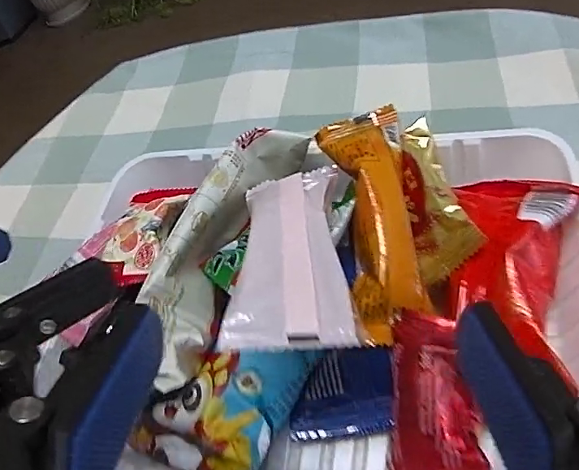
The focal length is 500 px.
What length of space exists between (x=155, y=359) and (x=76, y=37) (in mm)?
2018

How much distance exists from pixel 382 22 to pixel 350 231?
0.804 ft

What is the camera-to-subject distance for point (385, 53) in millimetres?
357

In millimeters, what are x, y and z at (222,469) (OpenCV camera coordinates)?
(-26, 92, 177)

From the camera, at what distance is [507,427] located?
0.083m

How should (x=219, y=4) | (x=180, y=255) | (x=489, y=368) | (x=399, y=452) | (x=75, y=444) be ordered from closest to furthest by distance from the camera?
1. (x=75, y=444)
2. (x=489, y=368)
3. (x=399, y=452)
4. (x=180, y=255)
5. (x=219, y=4)

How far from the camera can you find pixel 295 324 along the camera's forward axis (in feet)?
0.503

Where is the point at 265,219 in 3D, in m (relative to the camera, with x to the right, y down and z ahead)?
(-0.010, -0.006, 0.202)

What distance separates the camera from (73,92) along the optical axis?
1480mm

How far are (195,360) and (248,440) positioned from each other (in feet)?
0.132

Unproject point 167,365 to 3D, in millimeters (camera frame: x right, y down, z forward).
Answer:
(-49, 54, 193)

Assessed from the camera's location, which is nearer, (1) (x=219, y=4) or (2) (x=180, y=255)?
(2) (x=180, y=255)

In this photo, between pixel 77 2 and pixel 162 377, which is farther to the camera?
pixel 77 2

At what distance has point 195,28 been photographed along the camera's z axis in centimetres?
150.5

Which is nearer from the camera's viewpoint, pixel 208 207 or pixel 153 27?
pixel 208 207

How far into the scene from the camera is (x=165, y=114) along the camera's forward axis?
386mm

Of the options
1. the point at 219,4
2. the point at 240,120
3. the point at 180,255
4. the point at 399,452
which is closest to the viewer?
the point at 399,452

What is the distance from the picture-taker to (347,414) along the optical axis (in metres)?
0.197

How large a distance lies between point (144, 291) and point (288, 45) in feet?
0.866

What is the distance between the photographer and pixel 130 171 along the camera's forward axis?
30.6cm

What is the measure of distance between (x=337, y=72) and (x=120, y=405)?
0.318m

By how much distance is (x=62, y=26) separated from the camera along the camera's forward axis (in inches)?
74.51

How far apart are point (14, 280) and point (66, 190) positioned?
0.085 metres
